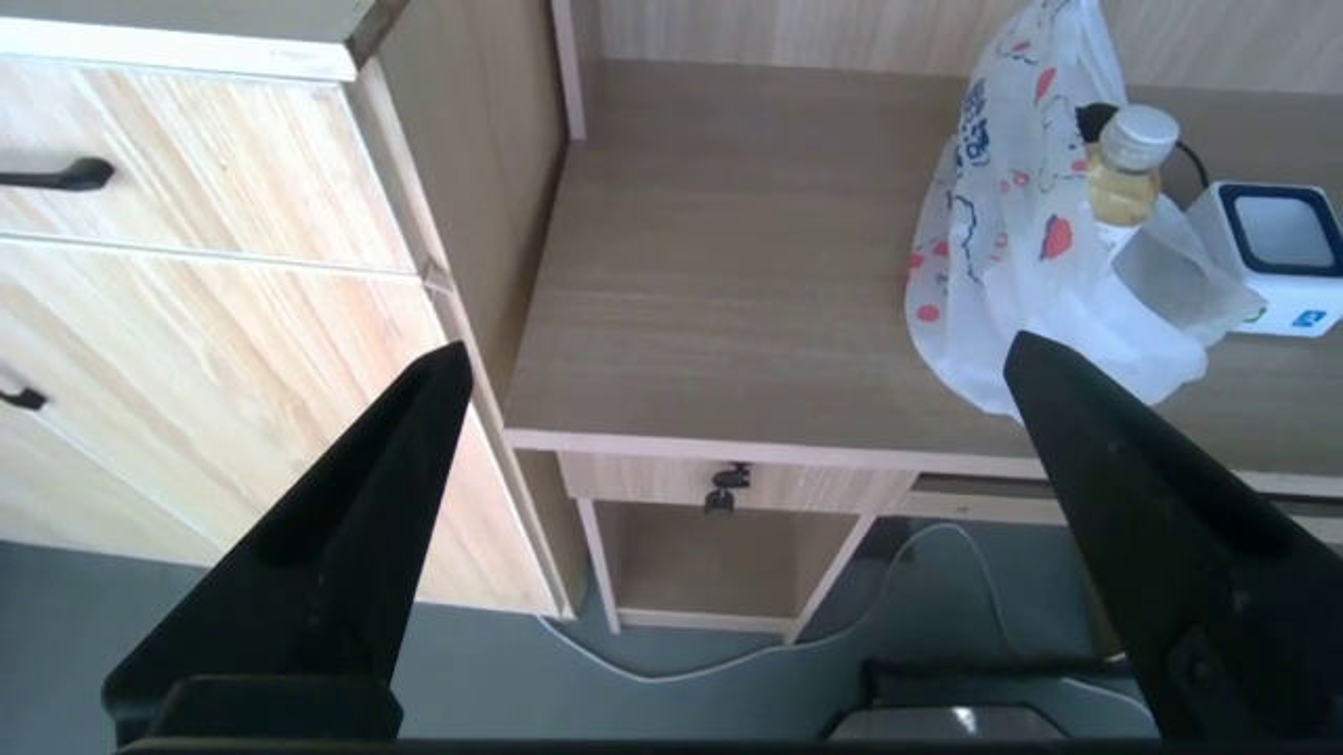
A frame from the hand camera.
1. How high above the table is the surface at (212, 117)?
Its height is 20.6 centimetres.
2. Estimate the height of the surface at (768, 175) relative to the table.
It's 0.0 centimetres up.
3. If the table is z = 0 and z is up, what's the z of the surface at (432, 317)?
Its height is 6.9 centimetres.
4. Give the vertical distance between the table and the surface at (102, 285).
It's 6.6 centimetres up.
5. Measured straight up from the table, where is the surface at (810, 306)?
Its height is 0.0 centimetres.
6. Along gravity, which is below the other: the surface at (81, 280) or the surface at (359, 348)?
It's the surface at (359, 348).
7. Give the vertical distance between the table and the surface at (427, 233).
Its height is 12.6 centimetres.
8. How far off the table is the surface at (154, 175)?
Its height is 16.5 centimetres.
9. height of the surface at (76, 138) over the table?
It's 18.5 centimetres up.
